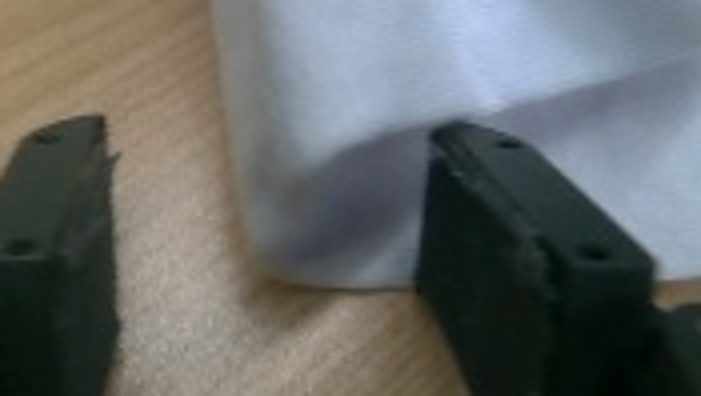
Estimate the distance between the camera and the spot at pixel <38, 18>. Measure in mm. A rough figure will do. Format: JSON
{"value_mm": 120}
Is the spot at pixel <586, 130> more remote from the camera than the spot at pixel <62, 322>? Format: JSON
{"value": true}
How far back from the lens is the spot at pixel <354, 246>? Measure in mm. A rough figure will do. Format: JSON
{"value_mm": 106}
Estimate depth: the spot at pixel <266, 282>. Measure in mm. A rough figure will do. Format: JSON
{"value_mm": 111}
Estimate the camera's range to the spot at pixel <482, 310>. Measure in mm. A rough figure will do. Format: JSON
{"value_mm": 87}
